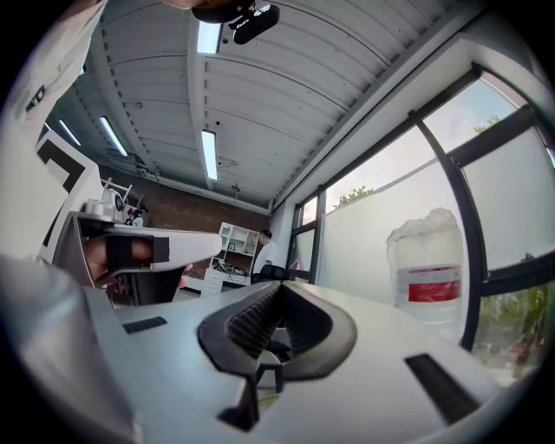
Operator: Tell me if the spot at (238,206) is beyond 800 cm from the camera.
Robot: no
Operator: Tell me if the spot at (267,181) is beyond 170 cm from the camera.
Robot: yes
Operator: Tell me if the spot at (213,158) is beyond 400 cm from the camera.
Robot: no
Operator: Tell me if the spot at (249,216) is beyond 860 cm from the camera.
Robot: no
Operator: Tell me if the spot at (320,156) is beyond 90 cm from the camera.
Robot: yes
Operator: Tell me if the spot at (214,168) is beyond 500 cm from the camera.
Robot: no
